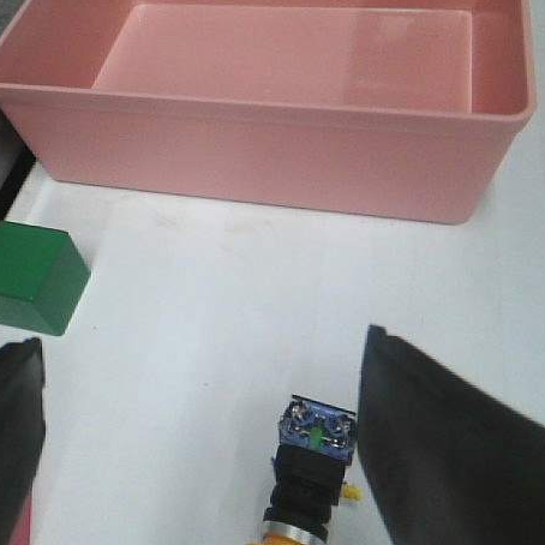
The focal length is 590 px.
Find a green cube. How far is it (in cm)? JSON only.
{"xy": [29, 275], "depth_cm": 33.0}
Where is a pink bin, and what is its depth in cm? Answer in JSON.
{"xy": [354, 95], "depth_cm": 43.6}
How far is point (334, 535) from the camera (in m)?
0.283
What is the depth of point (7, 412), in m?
0.097
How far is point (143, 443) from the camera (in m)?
0.318
